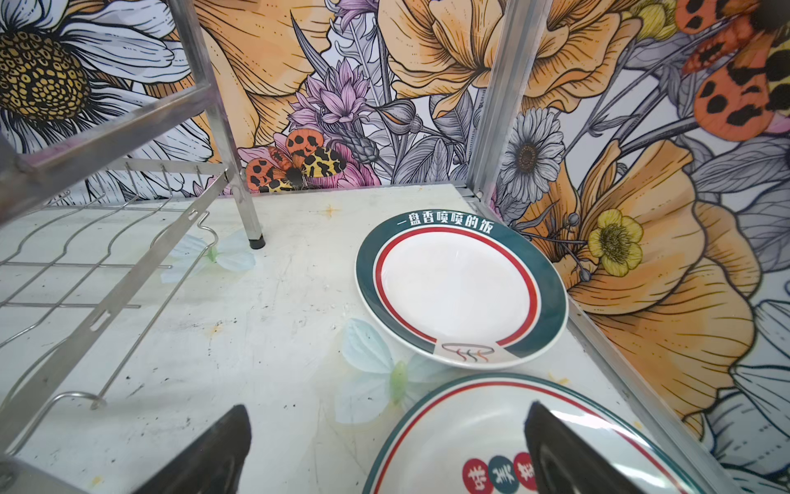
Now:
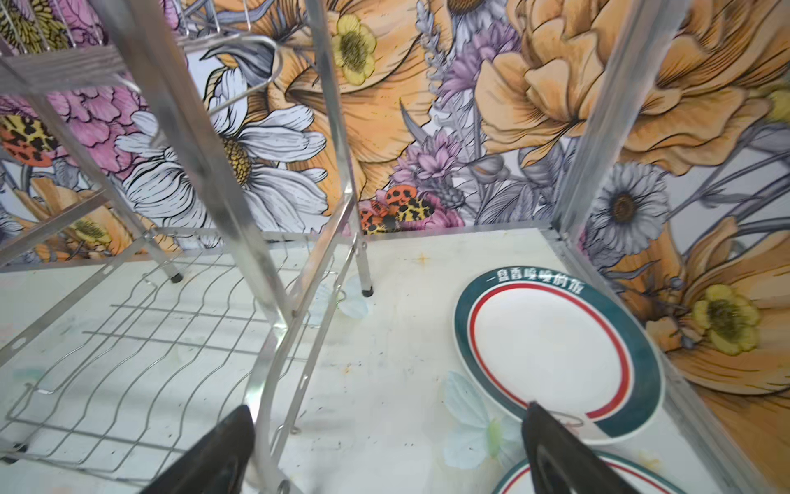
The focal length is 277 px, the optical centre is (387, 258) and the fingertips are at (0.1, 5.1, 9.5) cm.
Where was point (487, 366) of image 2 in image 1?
[394, 308]
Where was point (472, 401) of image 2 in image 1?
[374, 347]
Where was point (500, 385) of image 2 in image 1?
[409, 325]
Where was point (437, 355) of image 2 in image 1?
[338, 304]
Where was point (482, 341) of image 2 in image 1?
[390, 284]
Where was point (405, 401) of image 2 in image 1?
[292, 356]
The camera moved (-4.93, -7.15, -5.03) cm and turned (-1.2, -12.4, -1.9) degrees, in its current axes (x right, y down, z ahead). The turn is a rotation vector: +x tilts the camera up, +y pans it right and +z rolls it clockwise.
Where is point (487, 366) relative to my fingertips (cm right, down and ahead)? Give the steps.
Match in image 1: (394, 308)
Lens distortion: small, but non-square pixels can throw off triangulation
Depth ≈ 30.3 cm
Right of the camera ≈ 10.9 cm
Down from the camera ≈ 11.1 cm
Offset = (right, down, depth) - fingertips = (10.9, 11.1, 30.3) - (0.1, 5.1, 9.5) = (10.8, 6.0, 20.8) cm
Between the fingers? no
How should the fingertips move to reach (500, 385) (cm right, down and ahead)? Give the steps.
Match in image 1: (409, 325)
Lens distortion: small, but non-square pixels can throw off triangulation
Depth ≈ 28.6 cm
Right of the camera ≈ 11.7 cm
Down from the camera ≈ 12.3 cm
Offset = (right, down, depth) - fingertips = (11.7, 12.3, 28.6) - (0.1, 5.1, 9.5) = (11.6, 7.2, 19.1) cm
Between the fingers? no
